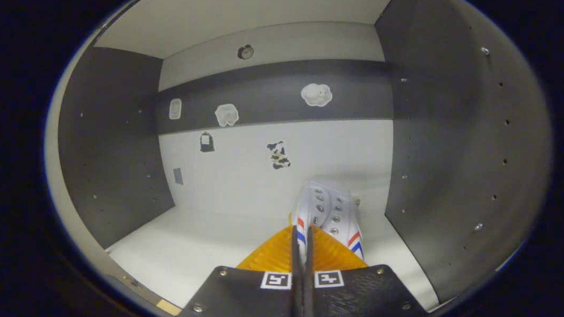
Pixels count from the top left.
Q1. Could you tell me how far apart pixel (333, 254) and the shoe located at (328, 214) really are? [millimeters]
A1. 67 mm.

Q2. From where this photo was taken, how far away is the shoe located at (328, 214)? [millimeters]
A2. 157 mm.

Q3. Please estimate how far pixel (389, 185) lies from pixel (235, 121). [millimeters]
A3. 321 mm.

